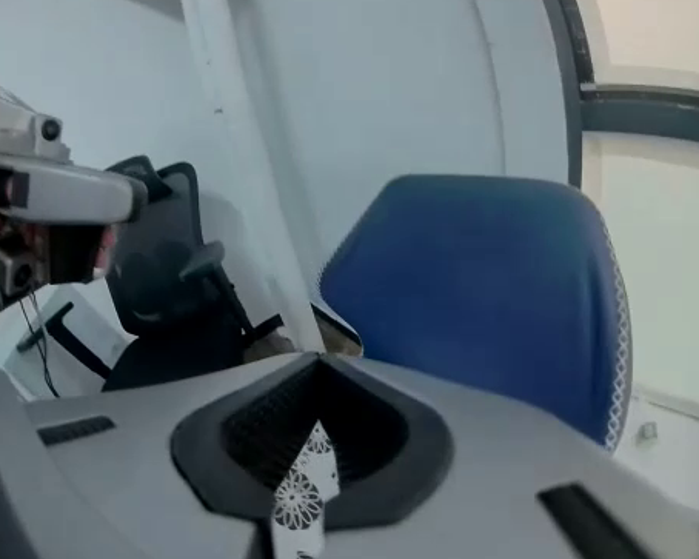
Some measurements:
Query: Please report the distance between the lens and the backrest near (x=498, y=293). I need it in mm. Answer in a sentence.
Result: The distance between the lens and the backrest near (x=498, y=293) is 230 mm.
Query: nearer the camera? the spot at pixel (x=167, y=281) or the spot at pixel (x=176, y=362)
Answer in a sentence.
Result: Looking at the spot at pixel (x=167, y=281) and the spot at pixel (x=176, y=362), the camera sits closer to the spot at pixel (x=176, y=362).
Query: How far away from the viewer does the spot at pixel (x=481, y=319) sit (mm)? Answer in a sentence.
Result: The camera is separated from the spot at pixel (x=481, y=319) by 249 mm.
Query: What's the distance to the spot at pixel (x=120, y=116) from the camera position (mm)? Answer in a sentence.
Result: The spot at pixel (x=120, y=116) sits 528 mm from the camera.
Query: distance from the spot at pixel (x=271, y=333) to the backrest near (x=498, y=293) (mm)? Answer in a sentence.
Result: The estimated distance from the backrest near (x=498, y=293) to the spot at pixel (x=271, y=333) is 1325 mm.
